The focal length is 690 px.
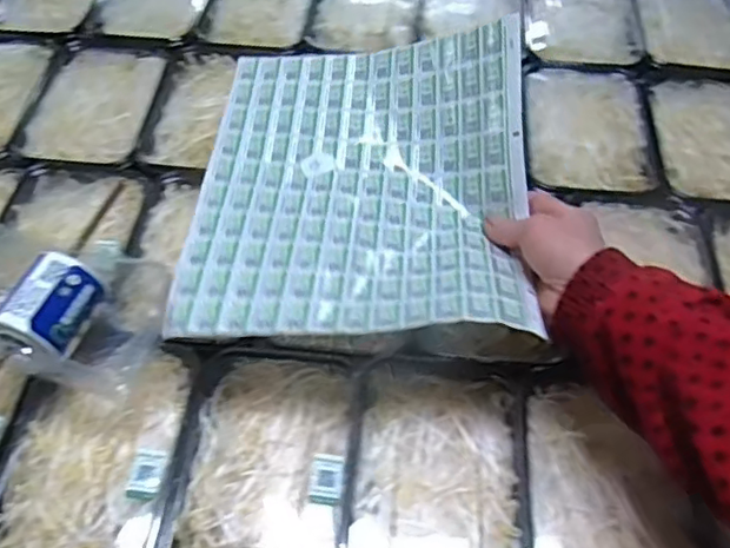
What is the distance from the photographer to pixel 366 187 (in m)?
0.56

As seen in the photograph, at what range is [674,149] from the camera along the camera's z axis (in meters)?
0.69

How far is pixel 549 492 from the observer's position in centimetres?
47.8

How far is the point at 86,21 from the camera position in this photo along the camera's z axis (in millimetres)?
812

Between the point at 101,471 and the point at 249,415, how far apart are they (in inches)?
4.30

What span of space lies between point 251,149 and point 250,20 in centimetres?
30.4

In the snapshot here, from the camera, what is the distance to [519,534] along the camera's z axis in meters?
0.46

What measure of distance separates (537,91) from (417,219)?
0.29 meters

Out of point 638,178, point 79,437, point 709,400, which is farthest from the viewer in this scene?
point 638,178

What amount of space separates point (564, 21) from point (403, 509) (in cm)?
60.8

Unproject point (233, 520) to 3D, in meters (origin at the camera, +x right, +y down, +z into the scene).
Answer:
(-0.088, 0.166, 0.463)

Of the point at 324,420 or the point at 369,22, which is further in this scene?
the point at 369,22

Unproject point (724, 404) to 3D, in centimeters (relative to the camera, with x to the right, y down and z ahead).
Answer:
(18.5, 6.7, 35.9)

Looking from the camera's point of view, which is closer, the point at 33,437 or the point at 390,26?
the point at 33,437

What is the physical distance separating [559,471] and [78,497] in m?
0.34

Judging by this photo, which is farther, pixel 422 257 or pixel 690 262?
pixel 690 262

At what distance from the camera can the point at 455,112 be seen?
0.56 metres

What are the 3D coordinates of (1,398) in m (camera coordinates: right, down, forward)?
(-0.276, 0.095, 0.522)

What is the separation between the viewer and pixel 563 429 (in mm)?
504

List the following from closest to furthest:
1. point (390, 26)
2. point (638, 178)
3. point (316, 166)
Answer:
point (316, 166), point (638, 178), point (390, 26)

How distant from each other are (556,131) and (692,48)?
0.719 feet

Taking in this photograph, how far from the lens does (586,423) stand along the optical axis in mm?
504

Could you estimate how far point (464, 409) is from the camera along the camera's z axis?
0.51 meters
